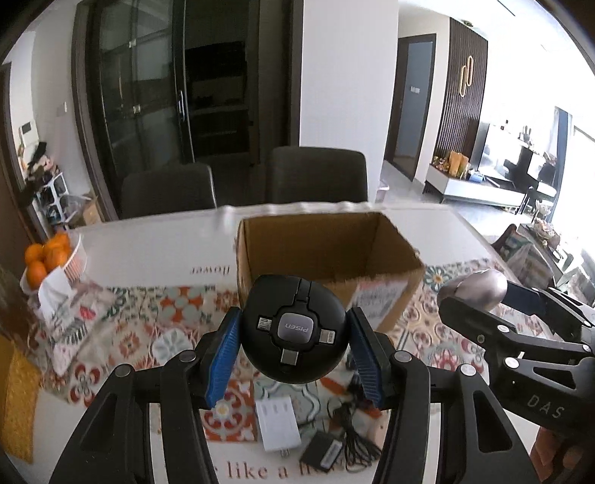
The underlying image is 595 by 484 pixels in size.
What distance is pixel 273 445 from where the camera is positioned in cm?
20.8

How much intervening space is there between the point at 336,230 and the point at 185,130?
1.415m

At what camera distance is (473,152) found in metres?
2.235

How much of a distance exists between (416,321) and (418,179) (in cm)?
286.1

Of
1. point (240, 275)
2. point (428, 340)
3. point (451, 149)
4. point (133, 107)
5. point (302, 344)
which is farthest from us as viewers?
point (451, 149)

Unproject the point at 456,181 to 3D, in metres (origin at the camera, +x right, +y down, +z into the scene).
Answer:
(1.771, -0.690, 2.094)

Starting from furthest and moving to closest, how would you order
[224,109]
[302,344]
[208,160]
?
[208,160], [224,109], [302,344]

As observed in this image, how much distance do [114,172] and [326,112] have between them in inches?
62.76

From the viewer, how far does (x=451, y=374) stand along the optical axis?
63mm

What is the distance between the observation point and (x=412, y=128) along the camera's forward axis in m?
3.105

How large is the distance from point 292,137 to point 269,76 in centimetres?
47.9

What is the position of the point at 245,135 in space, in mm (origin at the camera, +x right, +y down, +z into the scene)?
(-742, -1532, 3030)

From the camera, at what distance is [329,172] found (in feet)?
2.707

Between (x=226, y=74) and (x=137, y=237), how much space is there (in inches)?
122.56

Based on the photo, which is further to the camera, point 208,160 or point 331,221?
point 208,160

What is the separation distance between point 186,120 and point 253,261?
1370 mm

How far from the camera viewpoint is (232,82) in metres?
2.632

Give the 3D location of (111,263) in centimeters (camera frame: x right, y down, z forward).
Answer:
(-49.0, 4.9, 47.0)

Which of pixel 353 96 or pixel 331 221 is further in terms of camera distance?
pixel 353 96

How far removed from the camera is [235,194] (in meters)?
2.273

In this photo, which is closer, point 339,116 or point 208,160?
point 339,116

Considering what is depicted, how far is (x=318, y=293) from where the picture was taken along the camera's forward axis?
11.2cm

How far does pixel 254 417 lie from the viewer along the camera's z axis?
25.1 cm
